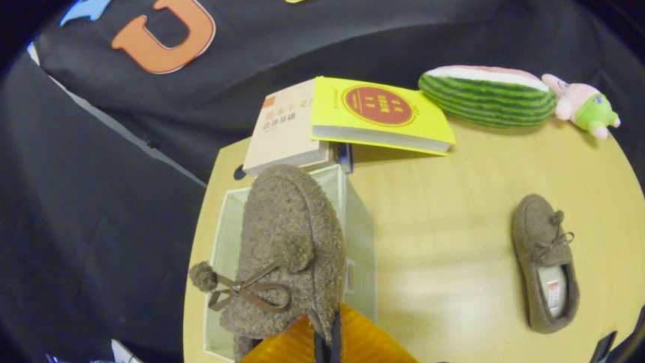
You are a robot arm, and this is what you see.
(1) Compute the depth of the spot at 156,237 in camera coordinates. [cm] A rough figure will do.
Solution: ~78 cm
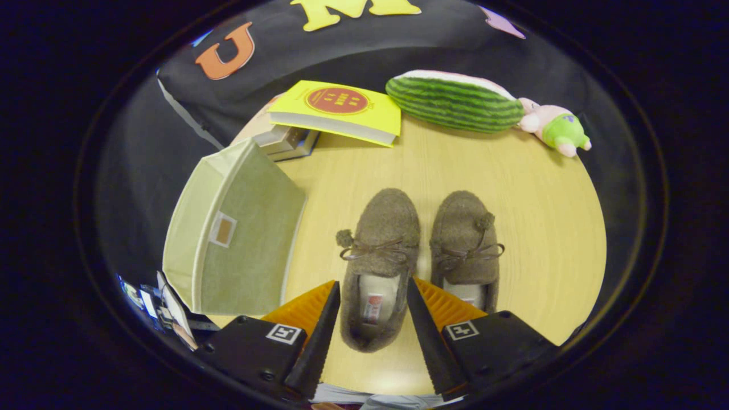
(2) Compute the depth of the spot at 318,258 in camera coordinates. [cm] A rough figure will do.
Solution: ~27 cm
